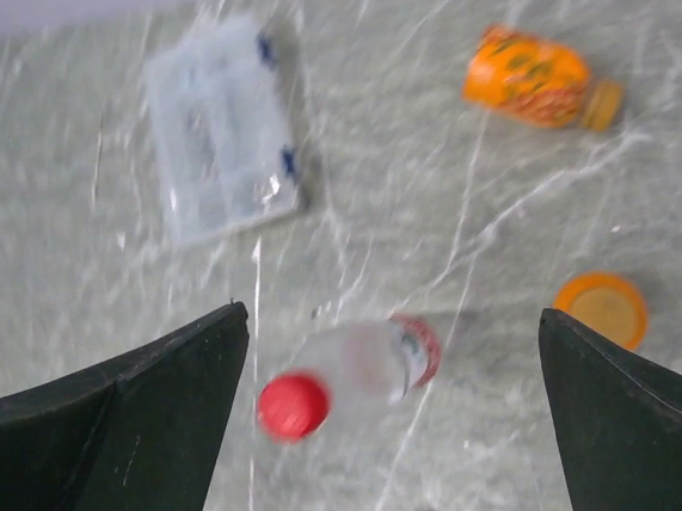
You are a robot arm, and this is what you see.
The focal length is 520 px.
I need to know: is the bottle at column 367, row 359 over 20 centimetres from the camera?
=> yes
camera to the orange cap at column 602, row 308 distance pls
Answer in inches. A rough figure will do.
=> 11 inches
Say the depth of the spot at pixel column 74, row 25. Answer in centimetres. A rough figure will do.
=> 68 centimetres
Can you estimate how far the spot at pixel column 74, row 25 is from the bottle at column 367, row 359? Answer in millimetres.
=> 609 millimetres
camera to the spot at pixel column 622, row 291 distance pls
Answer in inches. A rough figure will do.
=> 11 inches
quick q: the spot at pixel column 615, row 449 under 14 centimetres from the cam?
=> yes
